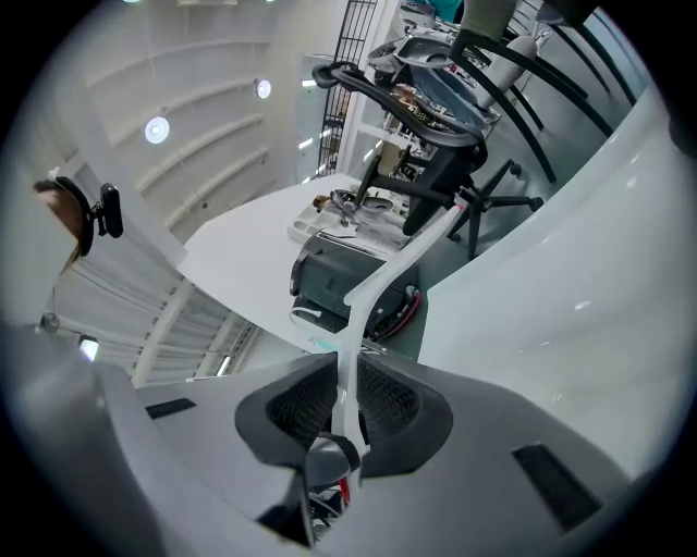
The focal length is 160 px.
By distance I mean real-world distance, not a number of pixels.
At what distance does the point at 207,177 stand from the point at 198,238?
8.987 feet

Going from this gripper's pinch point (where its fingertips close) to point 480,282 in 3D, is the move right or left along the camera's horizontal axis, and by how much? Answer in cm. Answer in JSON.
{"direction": "right", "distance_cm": 15.9}

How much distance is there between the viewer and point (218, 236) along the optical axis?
2.414m

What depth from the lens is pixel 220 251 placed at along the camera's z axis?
2247 mm

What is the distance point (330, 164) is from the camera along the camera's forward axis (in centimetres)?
529.5

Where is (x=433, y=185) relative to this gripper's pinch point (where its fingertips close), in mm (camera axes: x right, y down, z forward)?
(357, -419, 476)

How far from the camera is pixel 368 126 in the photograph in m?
3.790

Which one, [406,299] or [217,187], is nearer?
[406,299]

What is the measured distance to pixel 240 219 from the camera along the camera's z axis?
106.88 inches

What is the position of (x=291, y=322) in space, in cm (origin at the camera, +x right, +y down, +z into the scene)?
(-51.5, 43.4, 140.4)

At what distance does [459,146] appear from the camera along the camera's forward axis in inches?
17.31

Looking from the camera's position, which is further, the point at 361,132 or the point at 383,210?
the point at 361,132

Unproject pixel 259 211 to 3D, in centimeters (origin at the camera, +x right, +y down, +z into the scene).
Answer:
(-173.5, -123.2, 287.7)

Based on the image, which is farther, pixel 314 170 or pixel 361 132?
pixel 314 170

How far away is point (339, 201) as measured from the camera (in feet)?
6.693

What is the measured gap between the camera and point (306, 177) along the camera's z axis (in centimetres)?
574.3

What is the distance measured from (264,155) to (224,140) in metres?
1.632

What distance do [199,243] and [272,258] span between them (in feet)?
4.884

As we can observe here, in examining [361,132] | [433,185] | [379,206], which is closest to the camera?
[433,185]

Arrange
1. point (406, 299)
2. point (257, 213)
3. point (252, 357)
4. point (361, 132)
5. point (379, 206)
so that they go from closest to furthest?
point (406, 299), point (379, 206), point (257, 213), point (252, 357), point (361, 132)

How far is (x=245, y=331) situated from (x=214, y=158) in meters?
4.915

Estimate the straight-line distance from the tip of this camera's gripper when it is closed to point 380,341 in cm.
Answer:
148.1

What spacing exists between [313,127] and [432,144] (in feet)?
19.975

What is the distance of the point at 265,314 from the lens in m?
1.425

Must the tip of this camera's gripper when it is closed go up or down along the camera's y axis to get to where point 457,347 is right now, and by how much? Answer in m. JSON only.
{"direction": "down", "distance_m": 0.028}

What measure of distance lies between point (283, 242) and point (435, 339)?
2751mm

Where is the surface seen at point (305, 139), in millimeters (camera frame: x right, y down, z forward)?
(-1502, -4708, 4701)
